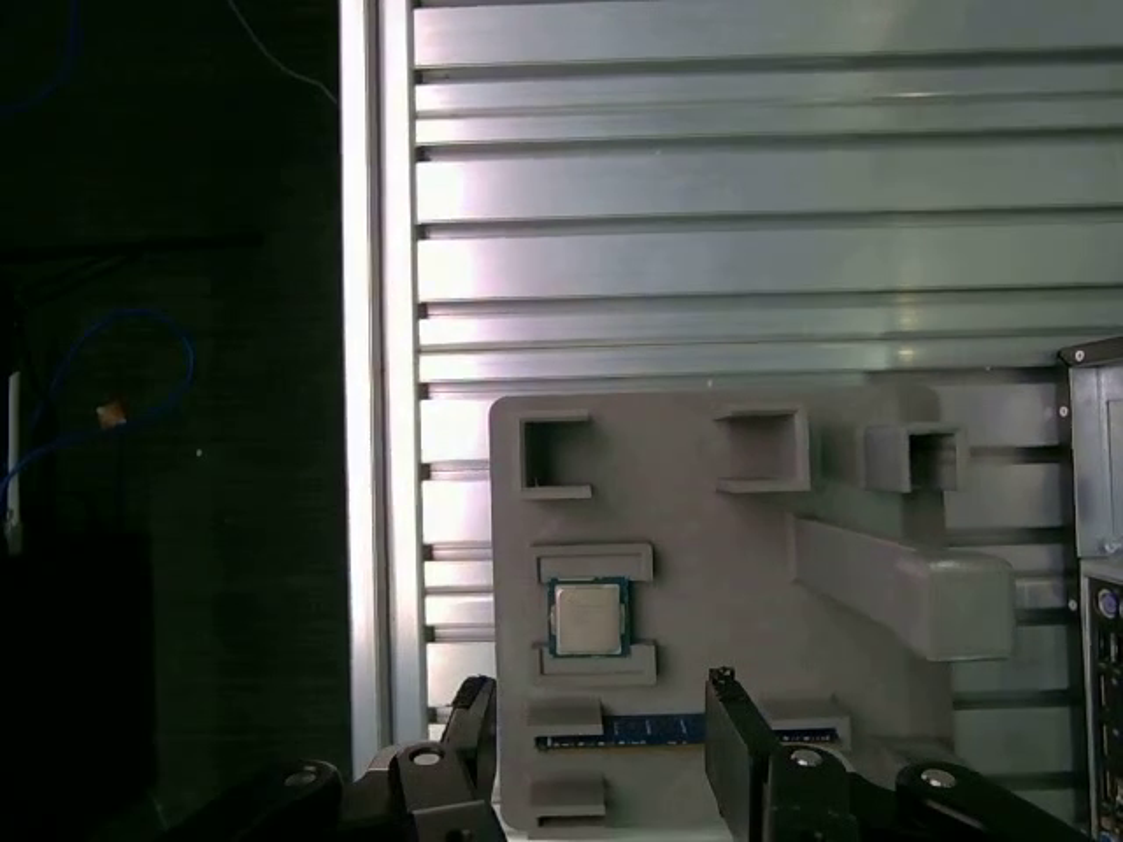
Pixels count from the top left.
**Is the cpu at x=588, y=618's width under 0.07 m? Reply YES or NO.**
YES.

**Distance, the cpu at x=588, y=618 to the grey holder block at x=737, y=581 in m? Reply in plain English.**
About 0.075 m apart.

